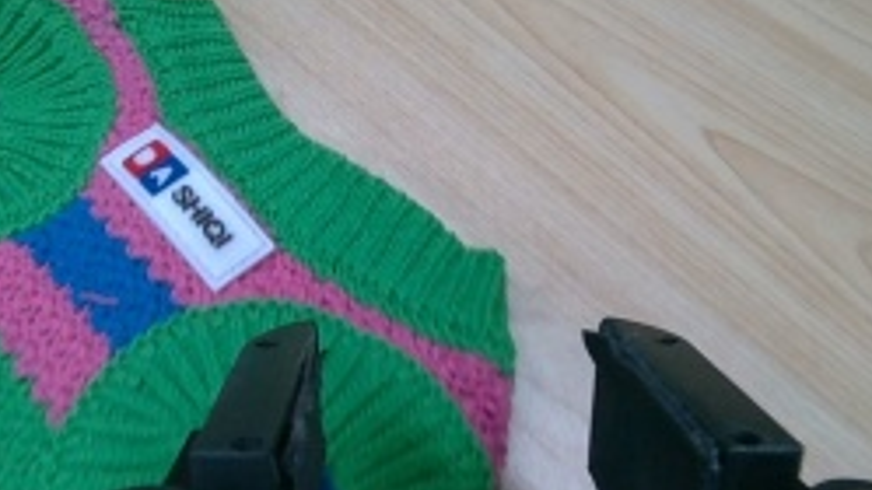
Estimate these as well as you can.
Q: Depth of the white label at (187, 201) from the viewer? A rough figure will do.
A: Roughly 15cm
